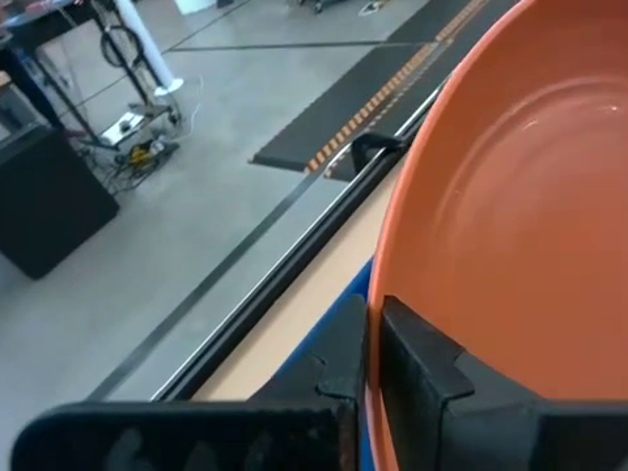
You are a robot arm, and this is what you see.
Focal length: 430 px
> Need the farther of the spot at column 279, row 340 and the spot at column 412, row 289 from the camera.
The spot at column 279, row 340
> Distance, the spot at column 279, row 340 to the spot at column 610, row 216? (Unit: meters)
Roughly 0.358 meters
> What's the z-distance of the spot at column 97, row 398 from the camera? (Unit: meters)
Roughly 1.746 meters
